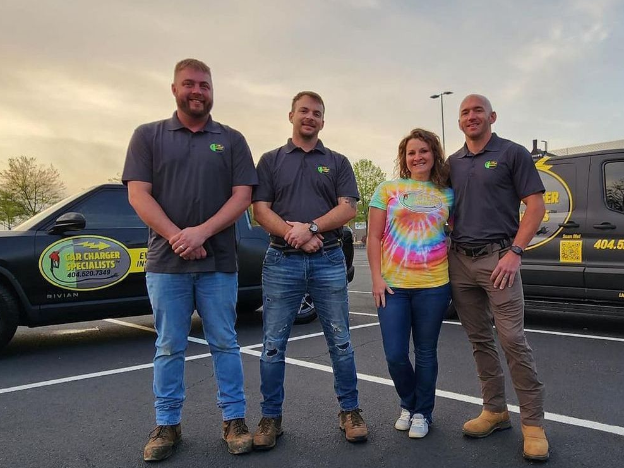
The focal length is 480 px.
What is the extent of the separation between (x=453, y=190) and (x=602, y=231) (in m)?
3.51

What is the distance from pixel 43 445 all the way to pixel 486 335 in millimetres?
2665

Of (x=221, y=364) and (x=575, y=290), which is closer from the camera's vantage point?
(x=221, y=364)

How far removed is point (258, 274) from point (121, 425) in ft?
9.79

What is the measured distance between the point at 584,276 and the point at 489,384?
10.9ft

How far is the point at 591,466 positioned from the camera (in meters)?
2.40

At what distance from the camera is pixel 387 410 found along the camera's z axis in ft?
10.7

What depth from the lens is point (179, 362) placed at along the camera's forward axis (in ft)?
9.31

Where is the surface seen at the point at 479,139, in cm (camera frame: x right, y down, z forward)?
(100, -56, 284)

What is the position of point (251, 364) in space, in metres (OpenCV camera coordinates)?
(-0.56, 1.20, 4.48)

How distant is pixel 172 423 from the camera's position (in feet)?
9.17

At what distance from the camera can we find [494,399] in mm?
2893

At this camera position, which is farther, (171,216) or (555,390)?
(555,390)

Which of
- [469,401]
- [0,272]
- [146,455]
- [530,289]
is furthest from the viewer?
[530,289]

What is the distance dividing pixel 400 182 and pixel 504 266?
30.8 inches

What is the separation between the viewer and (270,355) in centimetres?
289

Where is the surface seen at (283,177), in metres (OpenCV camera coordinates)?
(-0.17, -0.34, 2.92)

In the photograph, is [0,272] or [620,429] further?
[0,272]

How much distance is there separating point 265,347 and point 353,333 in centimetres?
297

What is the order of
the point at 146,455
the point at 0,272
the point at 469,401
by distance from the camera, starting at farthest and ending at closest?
1. the point at 0,272
2. the point at 469,401
3. the point at 146,455

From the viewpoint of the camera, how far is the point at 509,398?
343 cm

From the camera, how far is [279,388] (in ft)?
9.54

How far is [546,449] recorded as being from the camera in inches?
97.9
